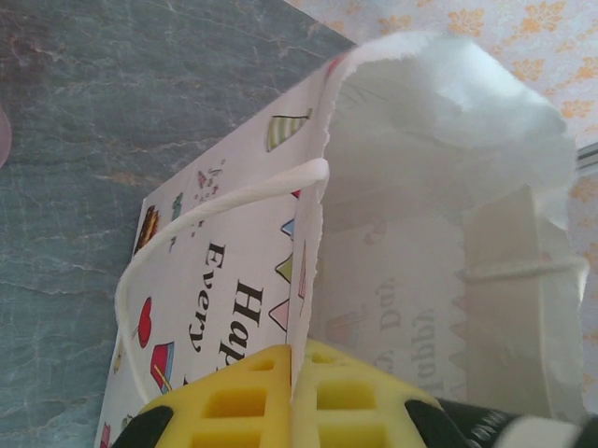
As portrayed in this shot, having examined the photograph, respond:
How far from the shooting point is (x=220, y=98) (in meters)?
0.397

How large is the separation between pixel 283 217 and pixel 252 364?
1.61 inches

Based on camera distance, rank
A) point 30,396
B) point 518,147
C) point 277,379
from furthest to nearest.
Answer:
point 30,396 → point 518,147 → point 277,379

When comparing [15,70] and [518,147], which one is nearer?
[518,147]

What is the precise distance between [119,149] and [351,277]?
0.785 ft

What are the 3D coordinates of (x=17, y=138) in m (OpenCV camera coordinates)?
(-0.223, -0.069, 0.292)

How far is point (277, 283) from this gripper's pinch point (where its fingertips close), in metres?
0.021

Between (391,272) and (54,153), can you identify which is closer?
(391,272)

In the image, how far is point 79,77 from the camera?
1.079 feet

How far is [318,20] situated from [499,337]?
0.489 m

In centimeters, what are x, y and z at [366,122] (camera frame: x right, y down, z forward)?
(3.1, -4.4, 15.9)

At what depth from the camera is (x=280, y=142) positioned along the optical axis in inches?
4.62

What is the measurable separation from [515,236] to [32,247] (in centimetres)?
32.5

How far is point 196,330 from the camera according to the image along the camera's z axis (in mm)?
135

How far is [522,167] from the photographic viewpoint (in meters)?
0.168

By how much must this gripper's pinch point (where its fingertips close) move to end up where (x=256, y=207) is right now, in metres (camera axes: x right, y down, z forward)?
(-0.013, -0.040, 0.023)

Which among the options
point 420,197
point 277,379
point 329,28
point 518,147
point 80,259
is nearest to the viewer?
point 277,379

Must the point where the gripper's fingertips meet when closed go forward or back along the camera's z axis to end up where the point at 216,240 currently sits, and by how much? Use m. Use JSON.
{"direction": "forward", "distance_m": 0.042}

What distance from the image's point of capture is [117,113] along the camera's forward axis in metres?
0.337

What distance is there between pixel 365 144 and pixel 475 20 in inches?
18.20

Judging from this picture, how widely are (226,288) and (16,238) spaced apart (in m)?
0.243

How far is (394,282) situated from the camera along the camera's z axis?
0.709ft

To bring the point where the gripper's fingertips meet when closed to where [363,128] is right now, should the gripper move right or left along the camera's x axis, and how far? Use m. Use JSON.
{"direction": "right", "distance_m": 0.030}

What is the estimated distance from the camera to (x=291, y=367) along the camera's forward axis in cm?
7.6

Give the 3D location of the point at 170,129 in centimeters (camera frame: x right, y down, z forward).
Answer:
(-12.2, -9.4, 36.0)

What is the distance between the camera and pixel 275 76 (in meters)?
0.444
